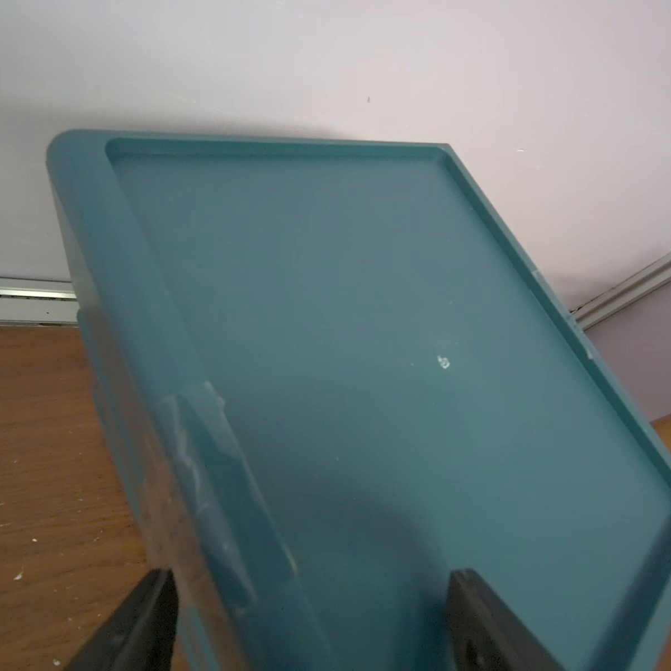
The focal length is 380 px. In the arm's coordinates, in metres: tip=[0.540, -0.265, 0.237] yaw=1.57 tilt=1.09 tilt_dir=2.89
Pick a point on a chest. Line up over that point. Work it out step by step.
Chest: at (365, 348)
Spot straight below the gripper: (320, 564)
Offset right in the picture ≈ 0.014 m
Offset up in the picture ≈ 0.060 m
Picture right, in the arm's axes = (cos(yaw), sin(yaw)) = (cos(1.57), sin(1.57)) = (0.001, 1.000)
Picture up, in the arm's axes = (-sin(yaw), cos(yaw)) = (-1.000, 0.001)
Move = offset right · picture right + offset up · picture up = 0.014 · (0.001, 1.000) + 0.060 · (-1.000, 0.001) = (-0.060, 0.014) m
New position = tip + move = (0.540, -0.265) + (-0.060, 0.014) = (0.480, -0.251) m
Distance to move = √((-0.060)² + 0.014²) = 0.062 m
Lined up before moving (within 0.02 m)? 0.062 ≥ 0.02, so no
